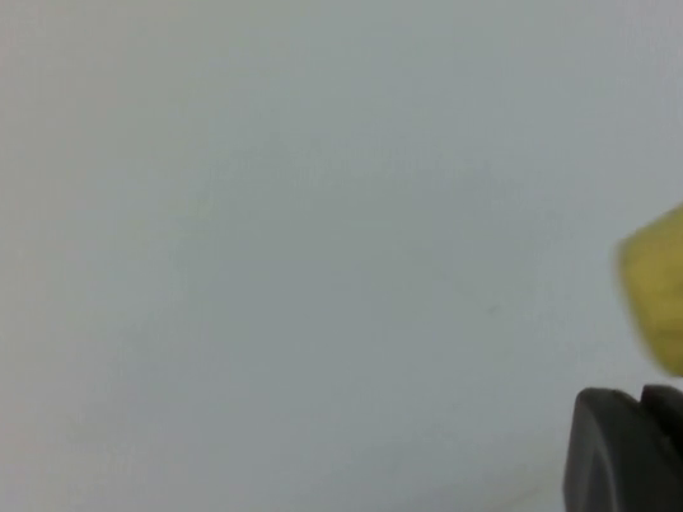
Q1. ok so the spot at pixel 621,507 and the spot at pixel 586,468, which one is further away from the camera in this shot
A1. The spot at pixel 586,468

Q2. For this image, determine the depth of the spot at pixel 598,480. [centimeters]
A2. Approx. 10.1 cm

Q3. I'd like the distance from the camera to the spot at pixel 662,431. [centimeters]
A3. Approx. 10.0 cm

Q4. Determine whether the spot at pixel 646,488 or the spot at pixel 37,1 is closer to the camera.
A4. The spot at pixel 646,488

